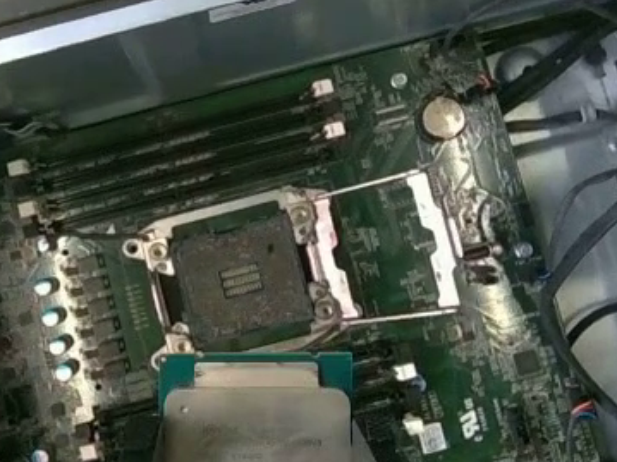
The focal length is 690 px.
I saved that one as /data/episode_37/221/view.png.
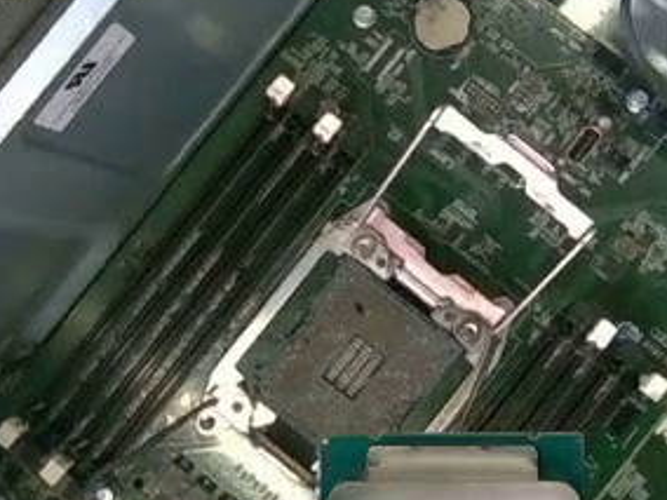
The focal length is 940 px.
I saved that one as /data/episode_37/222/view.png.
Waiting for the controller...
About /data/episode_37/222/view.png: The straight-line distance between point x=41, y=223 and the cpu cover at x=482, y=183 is 15 cm.
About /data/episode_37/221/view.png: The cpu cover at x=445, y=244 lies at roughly 34 cm from the camera.
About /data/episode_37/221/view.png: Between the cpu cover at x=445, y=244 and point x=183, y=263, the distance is 12 cm.
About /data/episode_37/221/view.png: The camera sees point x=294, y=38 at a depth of 28 cm.
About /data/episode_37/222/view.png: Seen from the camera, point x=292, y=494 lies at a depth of 33 cm.
